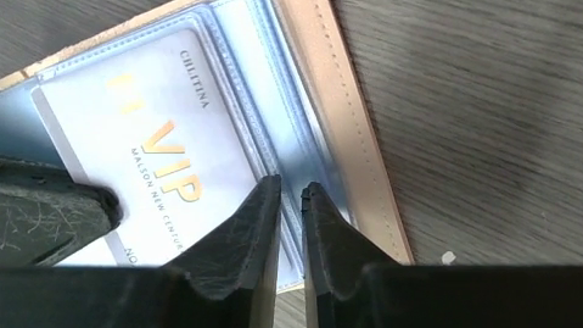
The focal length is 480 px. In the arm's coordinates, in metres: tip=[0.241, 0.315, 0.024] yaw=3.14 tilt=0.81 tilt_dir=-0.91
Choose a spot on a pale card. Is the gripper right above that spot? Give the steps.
Pale card: at (152, 145)
Where the gripper would land: (289, 191)
Offset right in the picture ≈ -0.037 m
Offset up in the picture ≈ 0.014 m
Picture right, in the arm's axes = (cos(yaw), sin(yaw)) = (cos(3.14), sin(3.14)) = (-1.000, 0.002)
Picture up, in the arm's axes = (-sin(yaw), cos(yaw)) = (-0.002, -1.000)
Move = offset right × picture right + offset up × picture up = -0.037 × (-1.000, 0.002) + 0.014 × (-0.002, -1.000) = (0.037, -0.014) m
New position = tip + move = (0.241, 0.315) + (0.037, -0.014) = (0.278, 0.301) m
Length of the move = √(0.037² + (-0.014)²) = 0.040 m
Lined up (within 0.02 m)? 0.040 ≥ 0.02, so no
